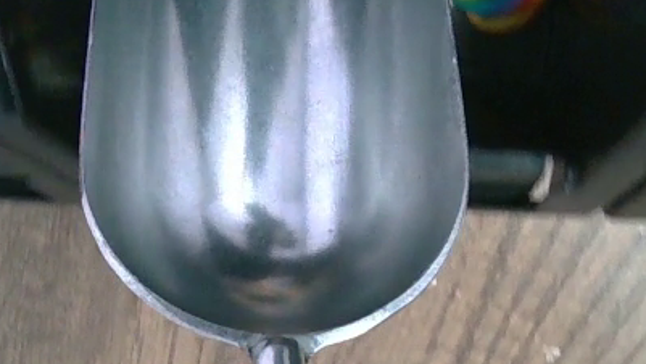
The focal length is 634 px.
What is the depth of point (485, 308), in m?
0.20
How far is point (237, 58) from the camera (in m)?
0.11
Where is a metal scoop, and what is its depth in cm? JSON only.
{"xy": [273, 111], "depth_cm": 10.4}
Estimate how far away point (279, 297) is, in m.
0.09
